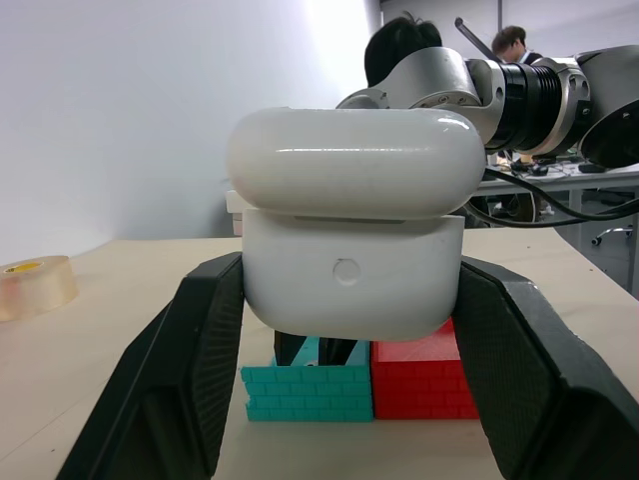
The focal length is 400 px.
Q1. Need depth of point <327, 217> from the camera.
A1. About 8.6 centimetres from the camera.

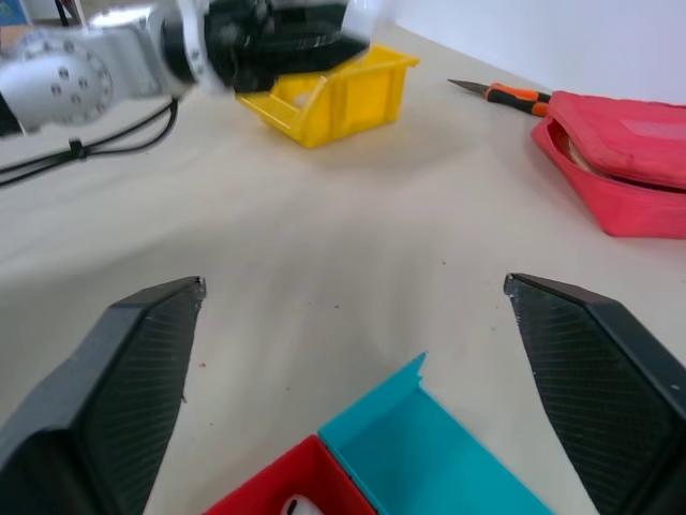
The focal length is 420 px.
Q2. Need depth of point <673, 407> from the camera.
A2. About 5.6 centimetres from the camera.

